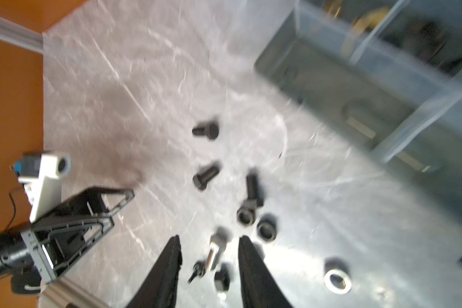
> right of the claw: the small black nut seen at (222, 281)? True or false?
true
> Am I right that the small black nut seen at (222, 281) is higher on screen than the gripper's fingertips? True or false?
false
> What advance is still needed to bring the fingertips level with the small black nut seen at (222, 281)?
83 millimetres
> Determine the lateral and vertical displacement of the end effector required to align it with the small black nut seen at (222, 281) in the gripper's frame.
right 21 millimetres and down 191 millimetres
